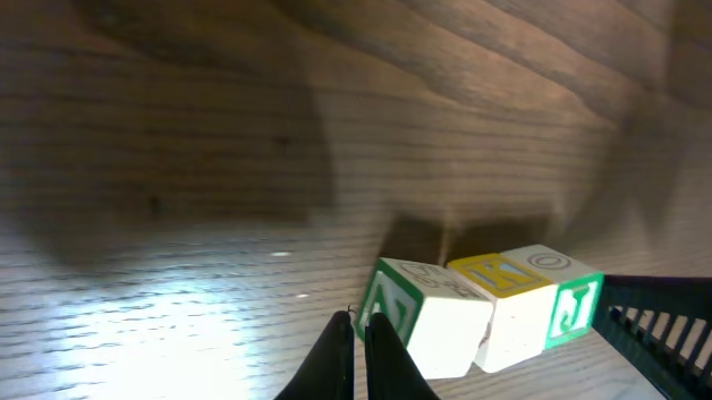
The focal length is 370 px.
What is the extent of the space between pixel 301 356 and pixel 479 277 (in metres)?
0.071

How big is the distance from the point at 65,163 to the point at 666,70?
250mm

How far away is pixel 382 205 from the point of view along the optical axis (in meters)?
0.128

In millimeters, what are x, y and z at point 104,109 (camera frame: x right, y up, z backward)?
(-59, 21, -87)

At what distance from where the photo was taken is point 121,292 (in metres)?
0.099

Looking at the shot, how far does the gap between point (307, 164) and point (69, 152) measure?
5.9cm

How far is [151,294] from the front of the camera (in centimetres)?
10.2

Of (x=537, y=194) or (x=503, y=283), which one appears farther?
(x=537, y=194)

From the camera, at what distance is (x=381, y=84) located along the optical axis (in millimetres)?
116

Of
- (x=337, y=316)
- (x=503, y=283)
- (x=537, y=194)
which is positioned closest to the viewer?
(x=337, y=316)

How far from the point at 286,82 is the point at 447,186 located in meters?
0.070

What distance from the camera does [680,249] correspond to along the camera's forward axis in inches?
9.64

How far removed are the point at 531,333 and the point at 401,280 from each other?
0.188 ft

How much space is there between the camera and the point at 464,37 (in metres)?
0.125

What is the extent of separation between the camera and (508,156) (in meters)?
0.149

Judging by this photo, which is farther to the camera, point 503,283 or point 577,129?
point 577,129

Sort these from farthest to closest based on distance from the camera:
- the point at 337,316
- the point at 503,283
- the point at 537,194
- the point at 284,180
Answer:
the point at 537,194
the point at 503,283
the point at 284,180
the point at 337,316

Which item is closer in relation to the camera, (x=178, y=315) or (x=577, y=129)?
(x=178, y=315)

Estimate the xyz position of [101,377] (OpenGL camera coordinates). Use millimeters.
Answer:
(-71, -50, -102)

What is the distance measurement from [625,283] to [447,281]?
0.268 ft

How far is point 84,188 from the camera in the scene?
0.089 metres

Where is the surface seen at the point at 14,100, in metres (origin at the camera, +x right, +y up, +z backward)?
(-0.074, 0.021, -0.079)

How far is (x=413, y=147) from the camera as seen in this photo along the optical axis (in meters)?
0.128
